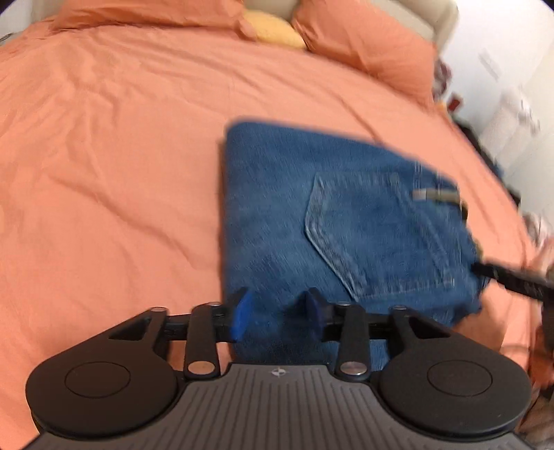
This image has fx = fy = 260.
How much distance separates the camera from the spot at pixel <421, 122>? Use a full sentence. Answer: The depth of the spot at pixel <421, 122> is 67.1 centimeters.
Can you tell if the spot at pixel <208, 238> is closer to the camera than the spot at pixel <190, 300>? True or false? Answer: false
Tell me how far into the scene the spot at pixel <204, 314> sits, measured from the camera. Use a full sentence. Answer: Measured from the camera, the spot at pixel <204, 314> is 9.5 centimeters away.
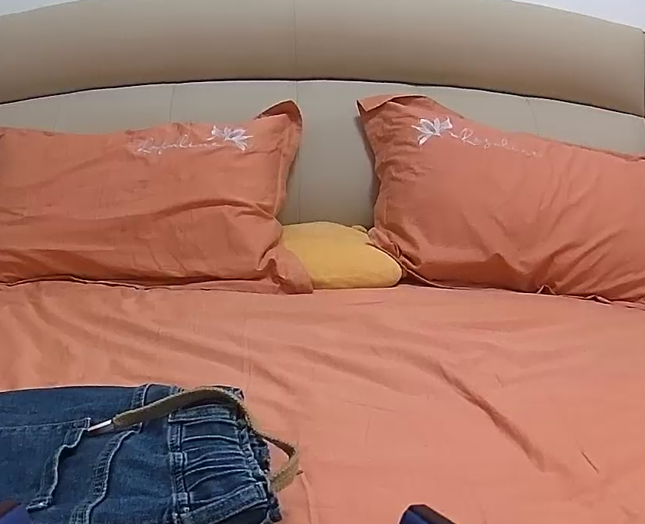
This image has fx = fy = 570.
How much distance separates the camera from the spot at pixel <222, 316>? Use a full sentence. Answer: The depth of the spot at pixel <222, 316> is 83.1 centimeters.
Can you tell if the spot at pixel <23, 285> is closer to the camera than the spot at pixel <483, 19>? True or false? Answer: true
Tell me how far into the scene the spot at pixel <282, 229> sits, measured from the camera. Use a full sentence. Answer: Measured from the camera, the spot at pixel <282, 229> is 111.4 centimeters away.
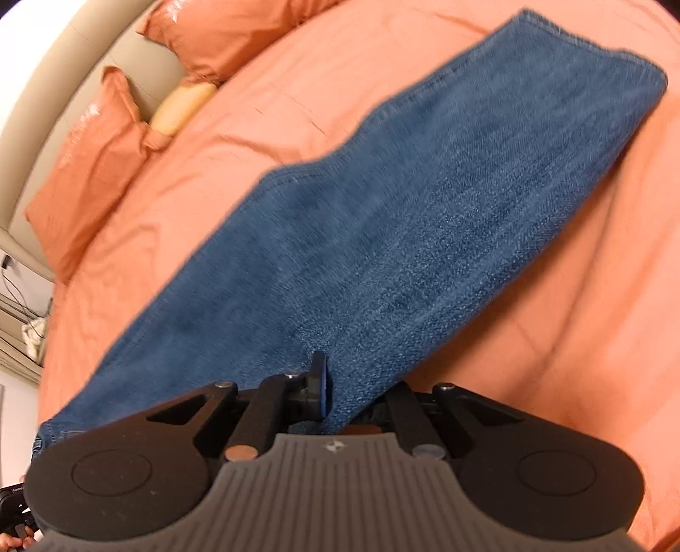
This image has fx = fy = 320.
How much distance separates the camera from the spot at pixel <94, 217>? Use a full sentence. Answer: The depth of the spot at pixel <94, 217> is 69.6 centimeters.
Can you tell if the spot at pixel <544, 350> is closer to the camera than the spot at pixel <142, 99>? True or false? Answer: true
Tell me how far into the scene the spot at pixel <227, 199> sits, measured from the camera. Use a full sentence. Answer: Measured from the camera, the spot at pixel <227, 199> is 33.1 centimeters away.
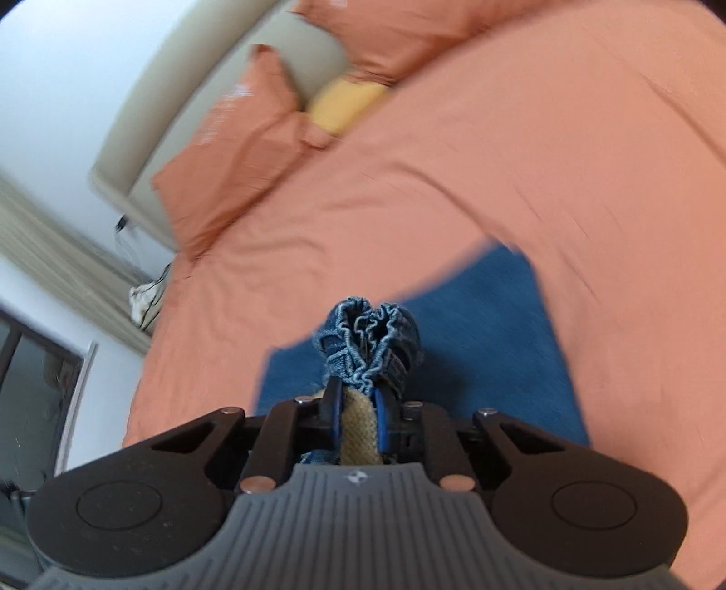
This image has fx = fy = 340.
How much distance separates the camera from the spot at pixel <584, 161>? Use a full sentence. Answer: The depth of the spot at pixel <584, 161> is 27.1 centimeters.
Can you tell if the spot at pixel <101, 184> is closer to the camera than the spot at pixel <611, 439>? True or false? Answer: false
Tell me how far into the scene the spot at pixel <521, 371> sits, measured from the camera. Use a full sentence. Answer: Measured from the camera, the spot at pixel <521, 371> is 24.0 centimeters away.
